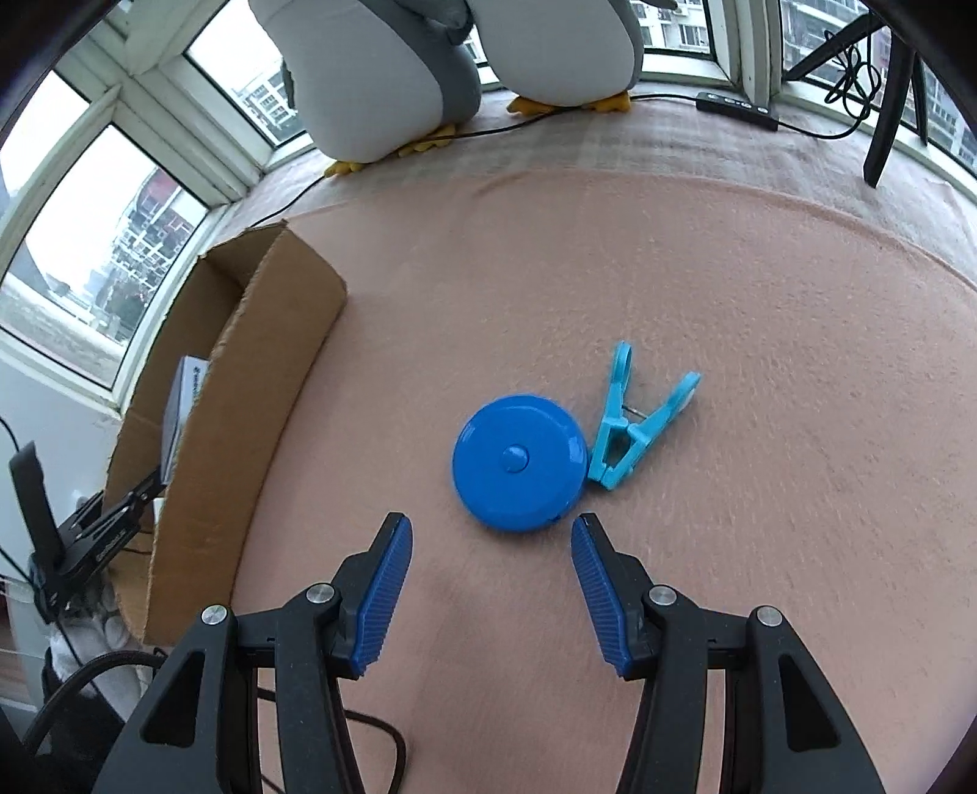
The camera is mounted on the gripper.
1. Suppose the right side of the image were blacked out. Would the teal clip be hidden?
yes
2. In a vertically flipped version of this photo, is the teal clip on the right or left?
right
